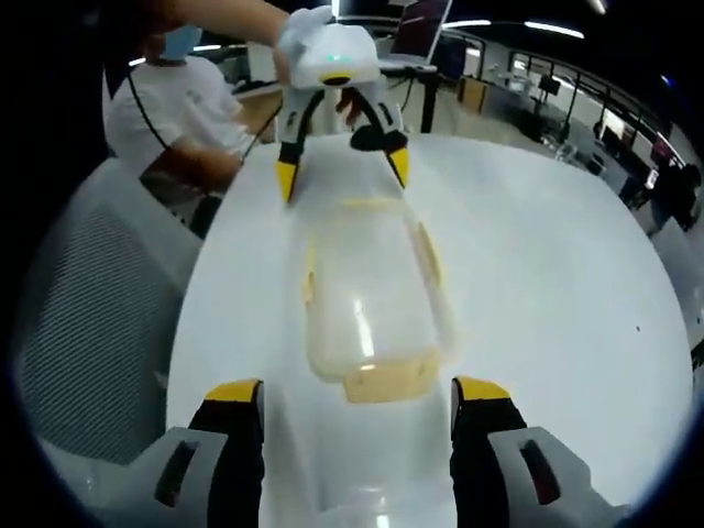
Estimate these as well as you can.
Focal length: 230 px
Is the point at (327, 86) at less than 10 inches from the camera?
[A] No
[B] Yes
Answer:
[B] Yes
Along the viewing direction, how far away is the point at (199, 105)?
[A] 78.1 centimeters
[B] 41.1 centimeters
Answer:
[B] 41.1 centimeters
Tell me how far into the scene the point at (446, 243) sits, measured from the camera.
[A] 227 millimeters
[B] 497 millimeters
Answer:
[A] 227 millimeters
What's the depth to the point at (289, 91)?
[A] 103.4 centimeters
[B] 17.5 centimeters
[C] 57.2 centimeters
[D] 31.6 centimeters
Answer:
[B] 17.5 centimeters
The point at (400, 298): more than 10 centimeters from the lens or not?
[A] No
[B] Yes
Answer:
[B] Yes
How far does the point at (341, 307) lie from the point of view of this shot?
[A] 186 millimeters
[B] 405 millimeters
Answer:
[A] 186 millimeters
